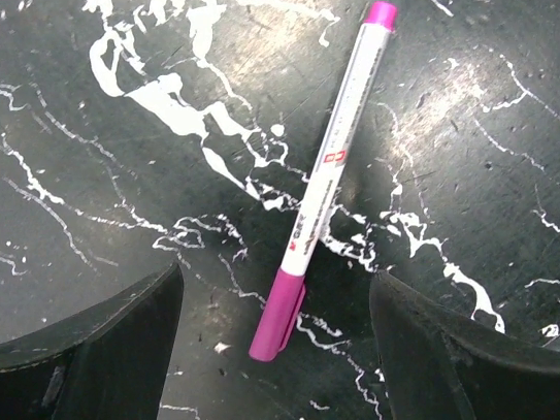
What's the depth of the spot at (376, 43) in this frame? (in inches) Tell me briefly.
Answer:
About 5.3 inches from the camera.
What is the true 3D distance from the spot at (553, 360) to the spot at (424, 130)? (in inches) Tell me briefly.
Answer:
I'd say 4.0 inches.
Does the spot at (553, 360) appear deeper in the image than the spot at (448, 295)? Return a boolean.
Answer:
False
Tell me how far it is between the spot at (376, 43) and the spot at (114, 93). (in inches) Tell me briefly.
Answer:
Best guess: 3.8 inches.
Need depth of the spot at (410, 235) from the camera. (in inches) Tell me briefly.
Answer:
It's 6.3 inches away.
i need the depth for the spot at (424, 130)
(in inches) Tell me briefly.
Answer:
Its depth is about 5.9 inches.
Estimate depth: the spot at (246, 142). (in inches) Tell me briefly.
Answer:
The spot at (246, 142) sits about 6.1 inches away.
